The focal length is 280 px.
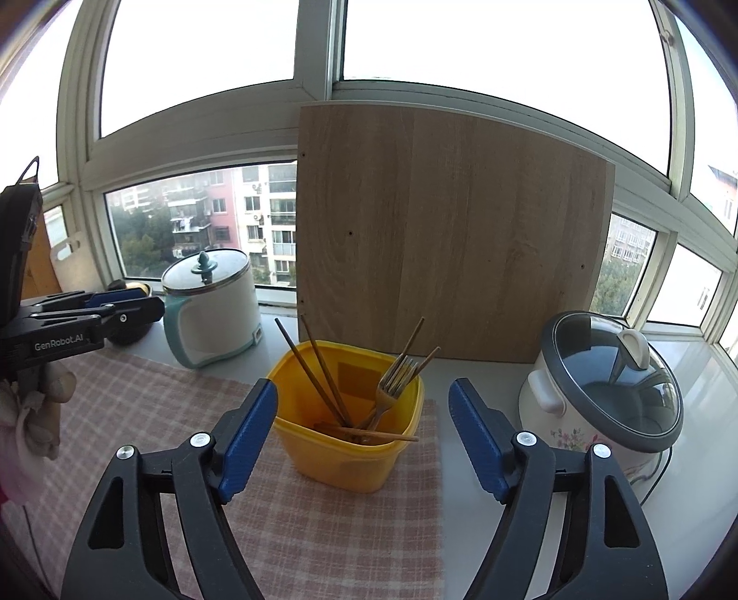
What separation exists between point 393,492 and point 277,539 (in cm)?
14.8

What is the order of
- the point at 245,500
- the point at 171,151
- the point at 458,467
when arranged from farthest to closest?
the point at 171,151 > the point at 458,467 > the point at 245,500

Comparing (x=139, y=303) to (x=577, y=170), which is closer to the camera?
(x=139, y=303)

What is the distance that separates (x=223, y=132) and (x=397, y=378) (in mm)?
492

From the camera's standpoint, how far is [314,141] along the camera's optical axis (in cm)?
37.4

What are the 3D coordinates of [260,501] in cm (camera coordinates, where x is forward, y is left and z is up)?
(26.4, 12.3, -23.0)

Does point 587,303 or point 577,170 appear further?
point 587,303

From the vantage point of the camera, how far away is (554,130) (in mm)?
370

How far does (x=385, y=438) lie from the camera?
0.214 meters

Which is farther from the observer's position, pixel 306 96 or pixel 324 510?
pixel 306 96

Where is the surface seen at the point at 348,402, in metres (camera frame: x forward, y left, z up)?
(0.333, 0.018, -0.116)

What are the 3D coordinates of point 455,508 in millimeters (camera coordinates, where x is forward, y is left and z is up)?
(265, -111, -241)

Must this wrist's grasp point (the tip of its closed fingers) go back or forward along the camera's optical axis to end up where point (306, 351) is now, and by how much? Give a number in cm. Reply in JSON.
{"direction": "forward", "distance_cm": 17.1}

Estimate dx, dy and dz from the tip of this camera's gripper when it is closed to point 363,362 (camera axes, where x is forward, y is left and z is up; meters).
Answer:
(0.174, 0.002, -0.023)

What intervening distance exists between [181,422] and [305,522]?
239 millimetres

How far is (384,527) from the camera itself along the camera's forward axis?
248 millimetres

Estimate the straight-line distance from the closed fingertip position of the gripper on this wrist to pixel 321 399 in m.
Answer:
0.203

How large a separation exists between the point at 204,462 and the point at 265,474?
0.294 meters

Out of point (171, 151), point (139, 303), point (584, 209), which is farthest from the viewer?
point (171, 151)

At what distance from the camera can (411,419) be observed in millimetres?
237

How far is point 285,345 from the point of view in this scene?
1.677ft

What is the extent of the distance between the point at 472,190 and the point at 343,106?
9.12 inches

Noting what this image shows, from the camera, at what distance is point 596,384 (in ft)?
0.839

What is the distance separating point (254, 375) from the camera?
442 millimetres

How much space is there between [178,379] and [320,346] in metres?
0.305

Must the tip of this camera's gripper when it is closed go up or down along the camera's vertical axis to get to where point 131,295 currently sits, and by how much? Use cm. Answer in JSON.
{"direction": "up", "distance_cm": 4.6}

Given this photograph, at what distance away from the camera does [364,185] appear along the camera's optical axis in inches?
15.56
